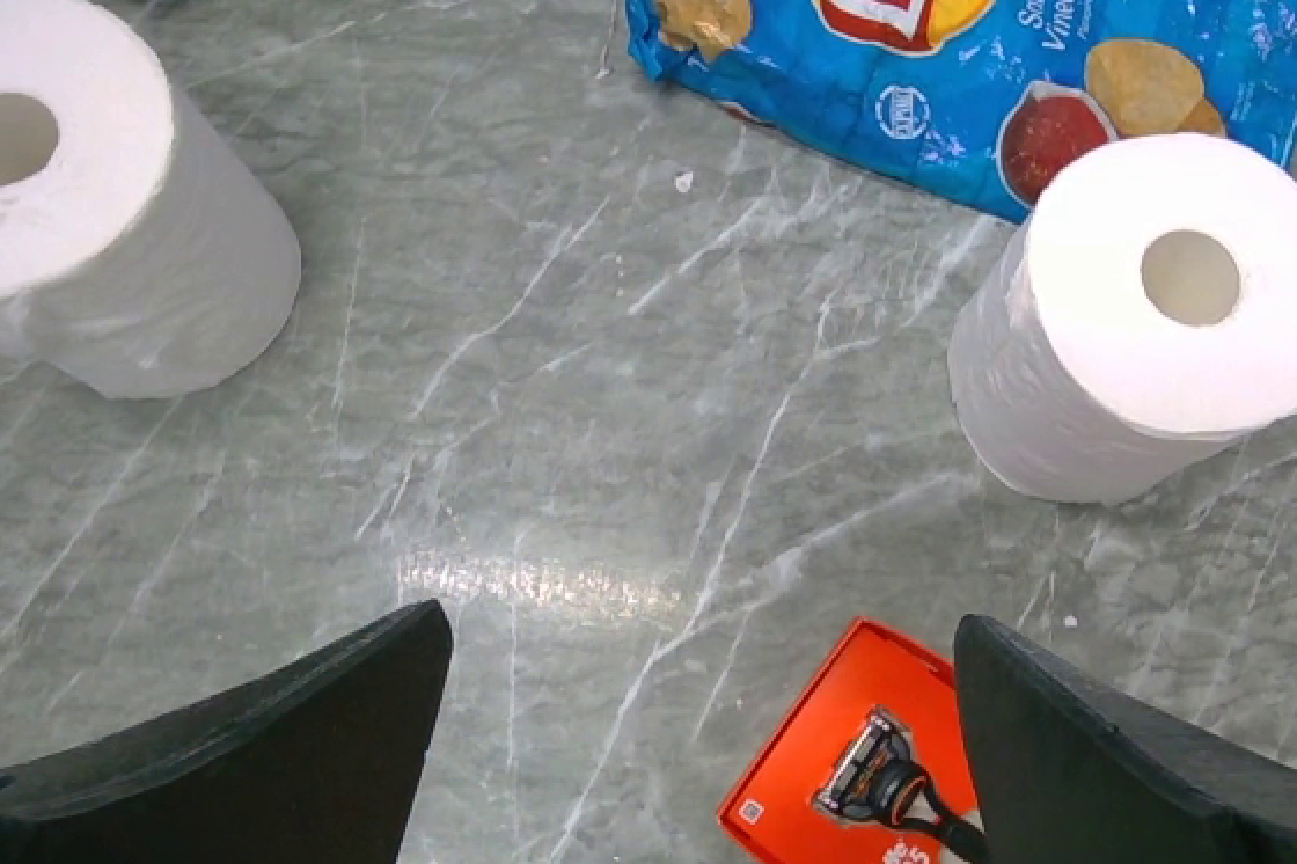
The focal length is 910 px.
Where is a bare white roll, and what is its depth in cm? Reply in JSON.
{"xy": [147, 258], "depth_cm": 30.3}
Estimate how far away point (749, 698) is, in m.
0.367
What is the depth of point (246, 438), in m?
0.380
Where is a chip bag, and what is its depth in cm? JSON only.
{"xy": [960, 79], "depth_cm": 39.3}
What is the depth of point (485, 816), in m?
0.354
